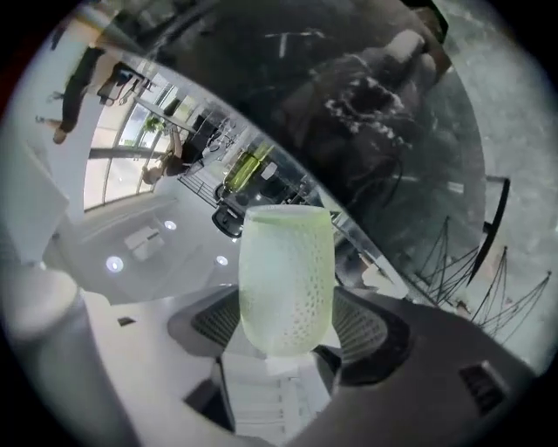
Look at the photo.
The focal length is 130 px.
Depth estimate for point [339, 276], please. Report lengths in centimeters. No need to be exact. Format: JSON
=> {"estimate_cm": 128}
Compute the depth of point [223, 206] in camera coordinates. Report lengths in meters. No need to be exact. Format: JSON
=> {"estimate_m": 0.93}
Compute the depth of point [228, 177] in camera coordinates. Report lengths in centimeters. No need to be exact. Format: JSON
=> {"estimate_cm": 35}
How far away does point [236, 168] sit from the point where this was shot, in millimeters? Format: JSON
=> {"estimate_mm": 340}
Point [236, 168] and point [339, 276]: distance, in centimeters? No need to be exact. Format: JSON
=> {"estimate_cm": 141}
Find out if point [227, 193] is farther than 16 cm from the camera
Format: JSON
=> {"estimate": true}
